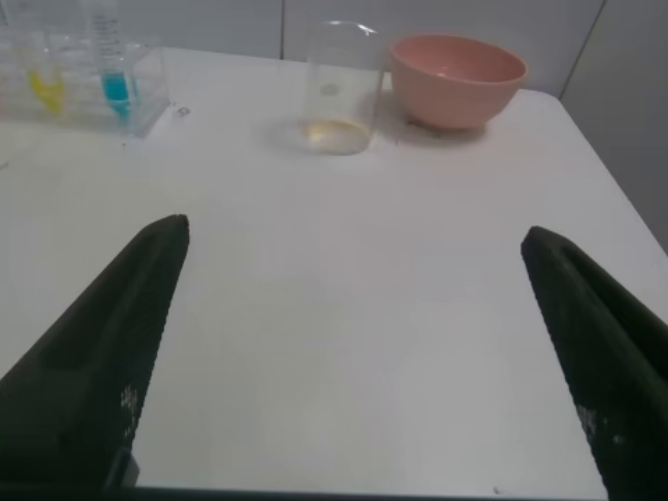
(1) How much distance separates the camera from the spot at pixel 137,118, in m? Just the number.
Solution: 0.446
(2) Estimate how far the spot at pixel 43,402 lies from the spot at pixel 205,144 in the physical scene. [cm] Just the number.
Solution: 41.6
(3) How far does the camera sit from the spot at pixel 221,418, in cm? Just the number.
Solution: 24.3
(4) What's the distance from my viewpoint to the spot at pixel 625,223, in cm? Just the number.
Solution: 42.2
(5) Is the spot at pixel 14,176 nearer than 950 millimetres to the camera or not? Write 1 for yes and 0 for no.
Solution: 1
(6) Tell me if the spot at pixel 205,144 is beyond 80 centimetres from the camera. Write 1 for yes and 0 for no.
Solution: 0
